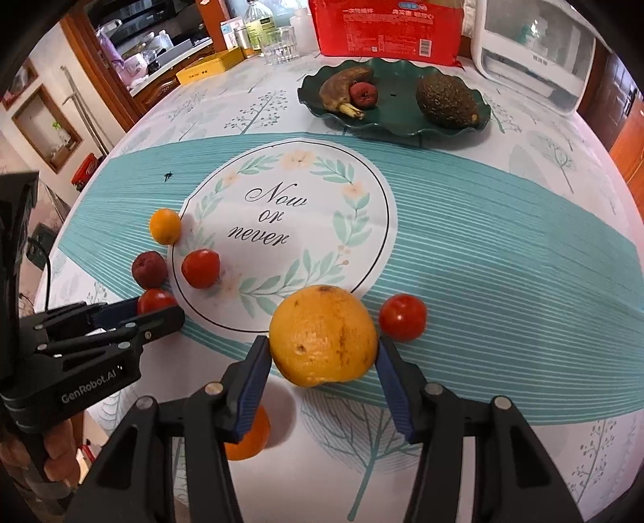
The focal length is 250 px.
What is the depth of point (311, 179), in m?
0.20
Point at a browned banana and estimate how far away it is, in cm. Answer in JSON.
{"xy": [334, 91], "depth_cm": 20.8}
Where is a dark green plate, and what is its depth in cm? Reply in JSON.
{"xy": [397, 113], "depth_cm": 22.1}
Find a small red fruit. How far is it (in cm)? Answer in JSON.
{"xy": [200, 267], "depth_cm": 15.8}
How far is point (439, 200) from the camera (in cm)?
17.6
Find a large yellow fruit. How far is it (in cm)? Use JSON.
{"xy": [323, 334], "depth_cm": 9.9}
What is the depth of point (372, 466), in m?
0.11
